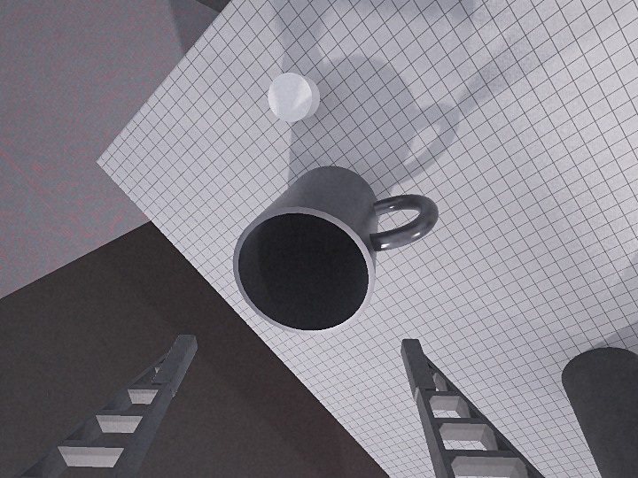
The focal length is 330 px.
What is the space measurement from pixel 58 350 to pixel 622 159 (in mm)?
683

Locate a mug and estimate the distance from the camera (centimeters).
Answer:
(317, 256), 25.8 centimeters

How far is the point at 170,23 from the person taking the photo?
943mm

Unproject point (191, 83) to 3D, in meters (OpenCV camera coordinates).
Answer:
(-0.092, -0.113, 0.236)

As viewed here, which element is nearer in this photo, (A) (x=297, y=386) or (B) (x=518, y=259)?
(B) (x=518, y=259)

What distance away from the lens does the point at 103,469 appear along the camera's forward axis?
0.456 metres

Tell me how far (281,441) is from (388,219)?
2.224 ft

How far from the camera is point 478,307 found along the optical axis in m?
0.264

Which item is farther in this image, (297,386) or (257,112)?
(297,386)

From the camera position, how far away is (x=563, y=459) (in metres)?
0.310

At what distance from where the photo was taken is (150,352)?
1.961 ft

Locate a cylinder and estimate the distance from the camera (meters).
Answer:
[293,96], 0.202 meters

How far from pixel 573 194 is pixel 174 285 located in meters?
0.715

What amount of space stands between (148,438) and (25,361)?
514 millimetres

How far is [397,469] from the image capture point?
0.358m

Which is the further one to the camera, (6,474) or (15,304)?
(15,304)

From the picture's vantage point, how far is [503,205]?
230 mm

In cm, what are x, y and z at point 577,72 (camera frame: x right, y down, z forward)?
(15.3, -9.9, 19.3)

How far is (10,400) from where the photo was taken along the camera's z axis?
1.378ft
